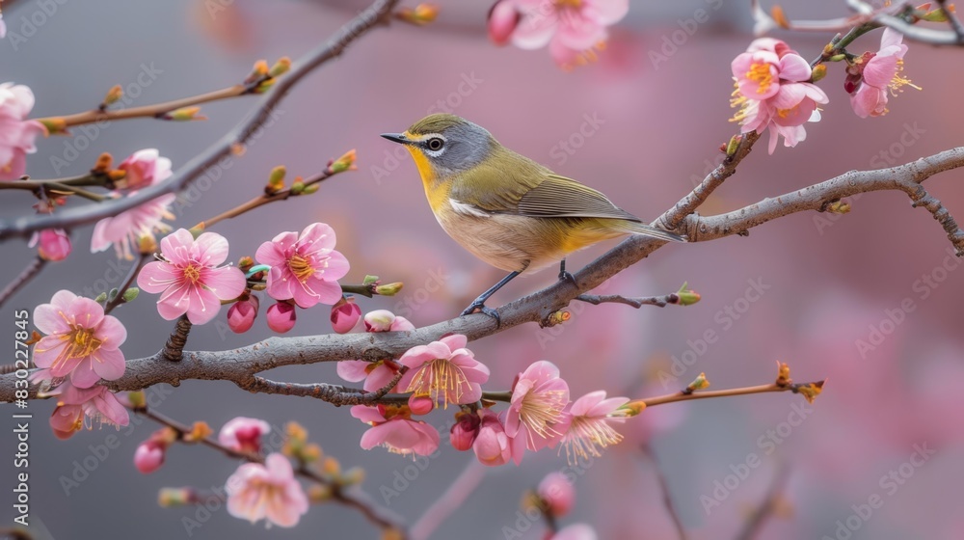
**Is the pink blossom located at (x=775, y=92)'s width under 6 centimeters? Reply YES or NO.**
YES

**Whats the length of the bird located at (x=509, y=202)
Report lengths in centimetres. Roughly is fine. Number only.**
13

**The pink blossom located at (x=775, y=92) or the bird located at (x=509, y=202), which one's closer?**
pink blossom

